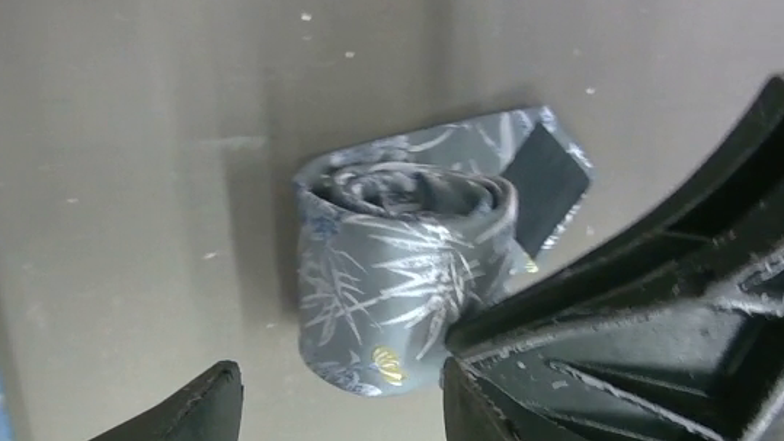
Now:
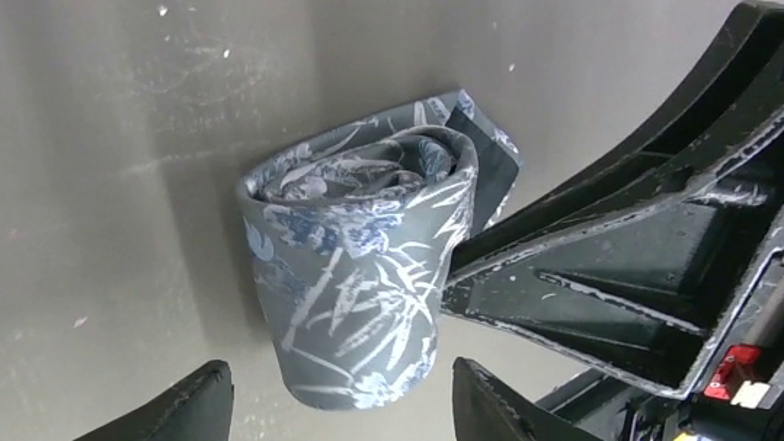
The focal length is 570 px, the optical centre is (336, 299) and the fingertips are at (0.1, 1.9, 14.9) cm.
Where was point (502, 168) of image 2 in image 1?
[572, 181]
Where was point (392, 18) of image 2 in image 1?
[489, 38]
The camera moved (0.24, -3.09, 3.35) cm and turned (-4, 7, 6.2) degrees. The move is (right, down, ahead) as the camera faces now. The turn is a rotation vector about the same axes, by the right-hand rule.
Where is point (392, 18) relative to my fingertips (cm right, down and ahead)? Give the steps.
Same point in image 1: (489, 38)
Lens distortion: small
With the camera's turn undone = (489, 38) rotated by (4, -7, -6.2) degrees = (389, -17)
Parallax in y = -17 - 18 = -35 px
Pixels from centre = -17 - 299 = -316 px
Depth = (focal length * move down - pixels from centre * move ahead) / parallax = (570 * (-3.09) - (-316) * 3.35) / (-35) = (-1761.3 - (-1058.6)) / (-35) = -702.7 / (-35) = 20.1 cm
Right of the camera = (x - centre x) * depth / focal length = (392 - 336) * 20.1 / 570 = 2.0 cm
Down from the camera = (y - centre y) * depth / focal length = (18 - 299) * 20.1 / 570 = -9.9 cm
From the fingertips = (right, down, depth) - fingertips = (2.0, -9.9, 20.1) - (0.1, 1.9, 14.9) = (1.9, -11.8, 5.2) cm
If I closed now, would that point be between the fingertips? no
